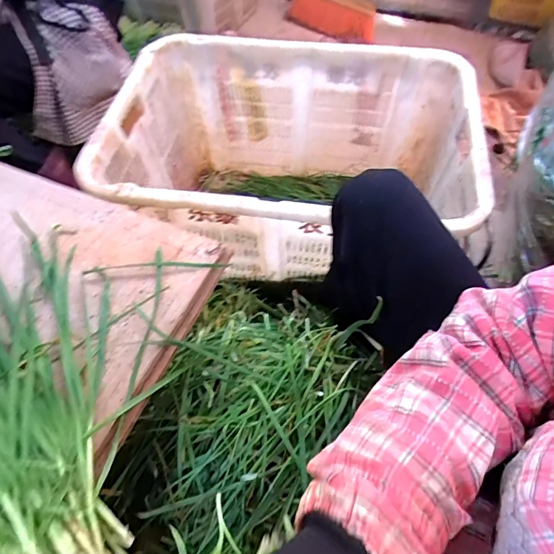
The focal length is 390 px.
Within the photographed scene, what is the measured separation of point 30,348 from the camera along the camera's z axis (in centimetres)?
43.3

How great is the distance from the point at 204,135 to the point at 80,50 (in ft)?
1.042

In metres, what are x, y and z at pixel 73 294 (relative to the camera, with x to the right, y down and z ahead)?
(-0.250, 0.022, 0.479)

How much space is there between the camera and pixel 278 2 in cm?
166.4

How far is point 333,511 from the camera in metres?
0.202

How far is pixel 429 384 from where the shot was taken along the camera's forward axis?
256mm

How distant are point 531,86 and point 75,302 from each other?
51.17 inches

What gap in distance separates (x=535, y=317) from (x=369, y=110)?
76.8cm

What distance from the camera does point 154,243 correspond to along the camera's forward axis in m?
0.517

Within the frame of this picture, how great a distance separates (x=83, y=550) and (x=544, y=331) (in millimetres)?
388

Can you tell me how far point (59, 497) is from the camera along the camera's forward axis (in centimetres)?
34.6

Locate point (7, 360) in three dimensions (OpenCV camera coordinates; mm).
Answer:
(-296, 92, 428)

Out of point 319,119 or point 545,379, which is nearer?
point 545,379

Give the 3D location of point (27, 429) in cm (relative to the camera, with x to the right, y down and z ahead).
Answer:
(-24.5, 15.0, 38.5)

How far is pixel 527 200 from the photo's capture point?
639 millimetres

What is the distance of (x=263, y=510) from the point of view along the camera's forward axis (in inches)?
19.13

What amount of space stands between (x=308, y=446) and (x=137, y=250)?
33.6cm

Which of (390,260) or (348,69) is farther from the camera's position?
(348,69)

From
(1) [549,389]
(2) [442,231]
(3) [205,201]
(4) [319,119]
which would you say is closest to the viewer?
(1) [549,389]

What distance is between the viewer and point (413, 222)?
1.558 feet

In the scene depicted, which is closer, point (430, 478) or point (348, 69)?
point (430, 478)

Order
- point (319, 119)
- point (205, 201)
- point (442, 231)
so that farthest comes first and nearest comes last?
point (319, 119), point (205, 201), point (442, 231)

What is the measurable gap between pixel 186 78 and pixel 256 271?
499 millimetres
